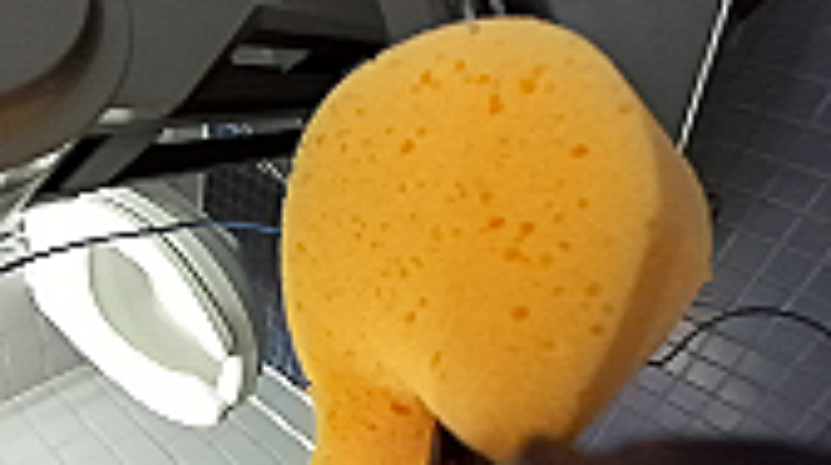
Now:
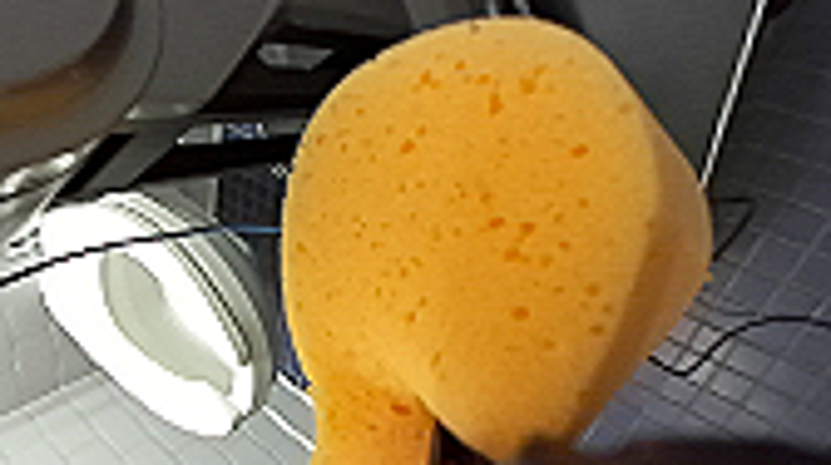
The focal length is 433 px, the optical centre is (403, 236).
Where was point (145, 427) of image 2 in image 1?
[133, 418]
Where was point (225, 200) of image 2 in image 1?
[215, 195]
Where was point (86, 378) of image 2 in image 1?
[75, 370]
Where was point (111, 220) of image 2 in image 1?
[100, 214]
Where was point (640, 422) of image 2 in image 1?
[620, 412]
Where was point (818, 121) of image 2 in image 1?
[789, 119]
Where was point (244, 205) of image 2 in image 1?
[234, 200]
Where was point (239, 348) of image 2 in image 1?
[224, 338]
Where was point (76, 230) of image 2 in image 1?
[64, 225]
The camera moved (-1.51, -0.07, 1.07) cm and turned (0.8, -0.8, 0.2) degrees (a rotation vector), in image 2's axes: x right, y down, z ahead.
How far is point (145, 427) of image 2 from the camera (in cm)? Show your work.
Same point in image 1: (133, 418)
Lens distortion: small
Corrected for the turn = (133, 418) rotated by (-0.8, 0.8, -0.2) degrees = (140, 424)
Shift in x = 140 - 145 = -5 px, too small to triangulate
Estimated depth ≈ 113.8 cm
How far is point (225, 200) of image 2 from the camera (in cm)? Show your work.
Same point in image 1: (215, 195)
Lens distortion: small
Corrected for the turn = (215, 195) rotated by (-0.8, 0.8, -0.2) degrees = (222, 202)
Shift in x = 222 - 225 = -3 px, too small to triangulate
Estimated depth ≈ 118.7 cm
